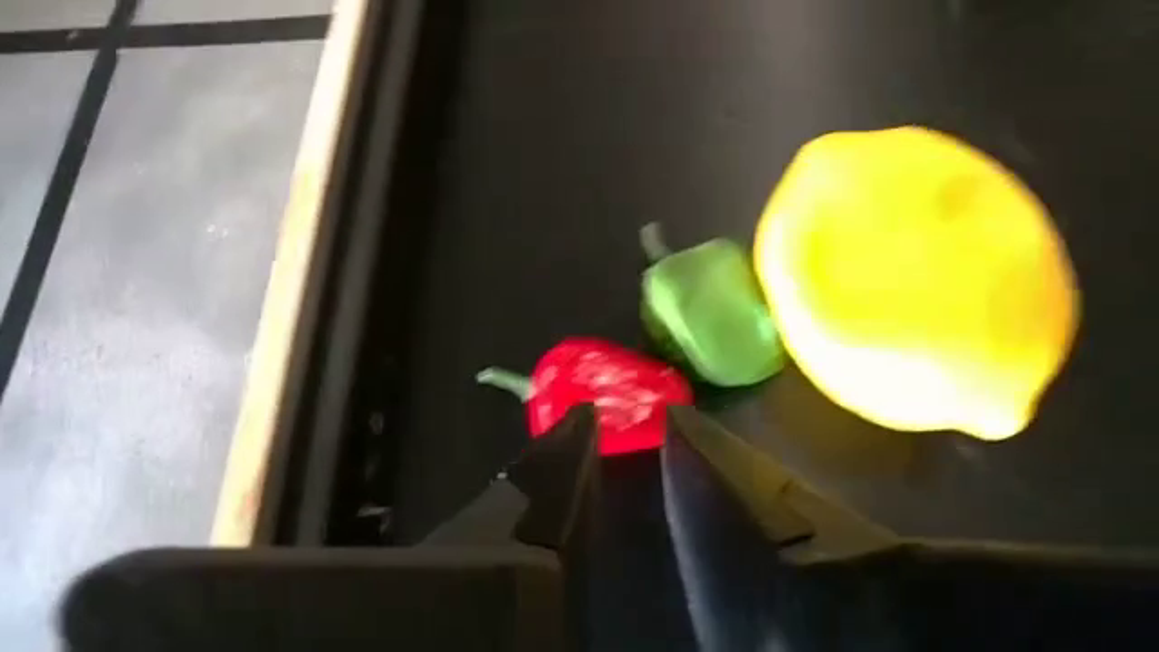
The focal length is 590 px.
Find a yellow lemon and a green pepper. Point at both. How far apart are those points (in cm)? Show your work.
Yellow lemon: at (915, 279), depth ≈ 11.0 cm
Green pepper: at (710, 314), depth ≈ 13.1 cm
Offset across the image ≈ 3.5 cm
Depth offset = 13.1 − 11.0 = 2.1 cm
Straight-line distance = √(offset across the image² + depth offset²) = √(3.5² + 2.1²) = 4.1 cm
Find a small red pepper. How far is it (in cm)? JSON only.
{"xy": [607, 388], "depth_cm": 13.1}
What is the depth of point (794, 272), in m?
0.119
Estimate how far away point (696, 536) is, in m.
0.083
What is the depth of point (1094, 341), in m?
0.136
